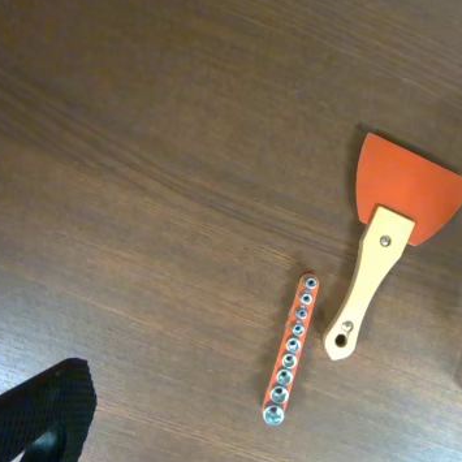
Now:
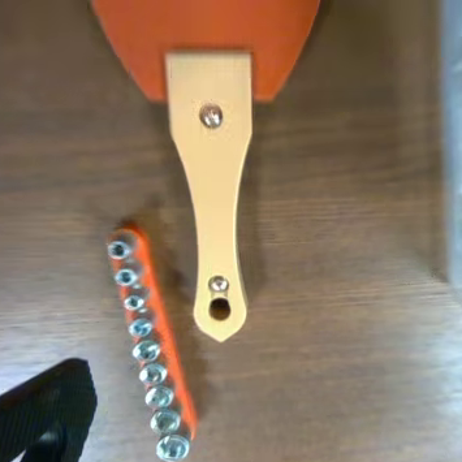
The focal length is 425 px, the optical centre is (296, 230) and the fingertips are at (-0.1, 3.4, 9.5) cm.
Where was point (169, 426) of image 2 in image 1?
[280, 398]
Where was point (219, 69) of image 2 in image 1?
[399, 222]
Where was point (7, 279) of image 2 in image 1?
[231, 272]
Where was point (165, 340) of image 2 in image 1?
[302, 345]
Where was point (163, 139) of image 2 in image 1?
[350, 241]
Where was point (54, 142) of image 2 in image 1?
[298, 217]
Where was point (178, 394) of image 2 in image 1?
[291, 383]
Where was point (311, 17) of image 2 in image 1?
[446, 220]
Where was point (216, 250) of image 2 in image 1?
[356, 307]
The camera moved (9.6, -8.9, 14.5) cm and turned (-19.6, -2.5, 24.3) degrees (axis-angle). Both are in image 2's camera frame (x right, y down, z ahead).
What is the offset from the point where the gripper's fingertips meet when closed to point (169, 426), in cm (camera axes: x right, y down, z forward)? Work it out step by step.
Same point in image 1: (280, 398)
Lens distortion: small
Without the rotation = (280, 398) rotated by (19.6, 2.5, -24.3) degrees = (335, 237)
Parallax in y = 237 − 426 = -189 px
Pixels from centre = 237 − 230 = 7 px
Depth = (focal length × move down − pixels from centre × move ahead) / parallax = (425 × (-8.9) − 7 × 14.5) / (-189) = (-3782.5 − 101.5) / (-189) = -3884 / (-189) = 20.6 cm
Right of the camera ≈ -6.2 cm
Down from the camera ≈ 9.6 cm
From the fingertips = (right, down, depth) − fingertips = (-6.2, 9.6, 20.6) − (-0.1, 3.4, 9.5) = (-6.1, 6.2, 11.1) cm
Is that point where the fingertips would close? no
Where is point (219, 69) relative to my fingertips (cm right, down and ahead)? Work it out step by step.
Same point in image 1: (399, 222)
Lens distortion: small
Without the rotation = (399, 222) rotated by (19.6, 2.5, -24.3) degrees = (382, 21)
Parallax in x = 382 − 219 = 163 px
Pixels from centre = 382 − 296 = 86 px
Depth = (focal length × move right − pixels from centre × move ahead) / parallax = (425 × 9.6 − 86 × 14.5) / 163 = (4080 − 1247) / 163 = 2833 / 163 = 17.4 cm
Right of the camera = (x − centre x) × depth / focal length = (219 − 296) × 17.4 / 425 = -3.2 cm
Down from the camera = (y − centre y) × depth / focal length = (69 − 230) × 17.4 / 425 = -6.6 cm
From the fingertips = (right, down, depth) − fingertips = (-3.2, -6.6, 17.4) − (-0.1, 3.4, 9.5) = (-3.1, -10.0, 7.9) cm
Is that point where the fingertips would close? no
